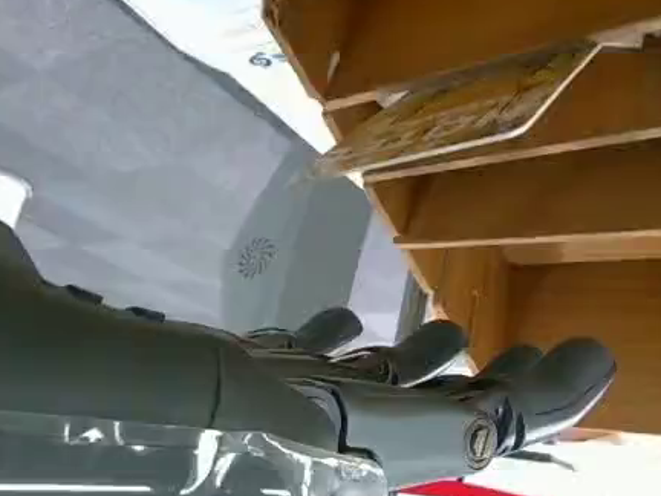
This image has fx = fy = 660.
Which is at less depth: point column 236, row 276 or point column 657, row 256?
point column 657, row 256
Depth-wise, point column 651, row 280 or point column 588, row 13: which comes first?
point column 588, row 13
How far away from the viewer does point column 660, row 288 sit?
8.6 inches
Which is farther out, point column 599, row 117 or point column 276, row 210?
point column 276, row 210
Distance from point column 236, row 276 to point column 599, row 117?
50.5 inches
